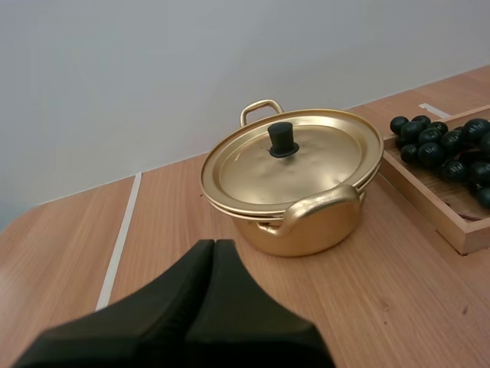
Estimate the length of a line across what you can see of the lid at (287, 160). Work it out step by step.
Real span ≈ 16.8 cm
Opposite edges: (202, 190), (376, 130)
Apparent span = √((376 - 202)² + (190 - 130)²) = 184 px
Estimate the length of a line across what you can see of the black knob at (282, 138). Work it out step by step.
Real span ≈ 3.1 cm
Opposite edges: (282, 122), (284, 156)
Apparent span = √((284 - 282)² + (156 - 122)²) = 34 px
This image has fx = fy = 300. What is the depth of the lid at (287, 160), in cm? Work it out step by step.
Depth = focal length · real span / apparent span = 300 · 16.8 / 184 = 27.4 cm
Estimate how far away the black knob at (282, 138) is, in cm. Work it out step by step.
Depth = focal length · real span / apparent span = 300 · 3.1 / 34 = 27.4 cm
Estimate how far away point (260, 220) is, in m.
0.229
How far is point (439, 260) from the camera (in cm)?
23.4
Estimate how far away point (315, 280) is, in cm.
24.9
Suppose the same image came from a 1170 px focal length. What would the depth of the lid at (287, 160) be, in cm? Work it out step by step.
Depth = focal length · real span / apparent span = 1170 · 16.8 / 184 = 106.8 cm
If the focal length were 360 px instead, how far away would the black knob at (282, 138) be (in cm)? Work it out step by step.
Depth = focal length · real span / apparent span = 360 · 3.1 / 34 = 32.8 cm
